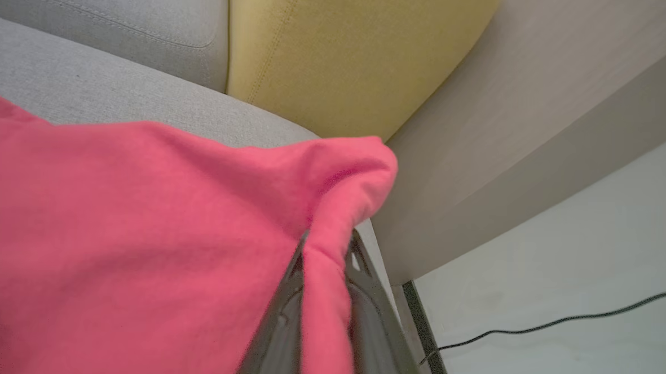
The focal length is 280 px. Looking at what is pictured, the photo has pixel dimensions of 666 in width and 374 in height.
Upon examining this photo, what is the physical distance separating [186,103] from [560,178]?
56.1cm

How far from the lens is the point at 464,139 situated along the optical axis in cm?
45.7

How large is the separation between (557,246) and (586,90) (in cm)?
32.8

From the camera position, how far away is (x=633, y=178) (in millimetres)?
461

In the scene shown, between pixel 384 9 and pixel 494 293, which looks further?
pixel 494 293

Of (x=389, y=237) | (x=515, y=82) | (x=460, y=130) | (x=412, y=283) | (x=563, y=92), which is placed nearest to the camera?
(x=563, y=92)

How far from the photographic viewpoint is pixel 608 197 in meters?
0.485

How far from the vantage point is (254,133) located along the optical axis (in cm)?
34.0

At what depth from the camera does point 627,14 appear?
0.329 meters

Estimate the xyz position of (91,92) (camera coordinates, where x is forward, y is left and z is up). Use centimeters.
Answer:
(23.6, 20.7, 8.2)

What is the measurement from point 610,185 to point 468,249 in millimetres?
285

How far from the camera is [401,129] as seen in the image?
55.9 centimetres

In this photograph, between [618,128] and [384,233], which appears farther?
[384,233]

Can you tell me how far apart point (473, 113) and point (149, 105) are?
0.439 metres

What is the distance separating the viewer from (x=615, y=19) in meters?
0.338

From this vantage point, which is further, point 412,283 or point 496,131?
point 412,283

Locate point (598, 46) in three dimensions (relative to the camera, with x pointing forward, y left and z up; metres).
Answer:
(0.348, -0.325, 0.173)

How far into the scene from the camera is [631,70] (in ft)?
1.040

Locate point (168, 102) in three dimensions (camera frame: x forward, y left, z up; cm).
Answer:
(28.5, 16.7, 8.5)

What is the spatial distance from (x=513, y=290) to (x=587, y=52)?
451mm

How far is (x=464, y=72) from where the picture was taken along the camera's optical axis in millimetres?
477

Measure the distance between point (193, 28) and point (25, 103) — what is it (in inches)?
12.66

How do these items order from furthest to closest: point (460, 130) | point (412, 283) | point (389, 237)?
point (412, 283), point (389, 237), point (460, 130)
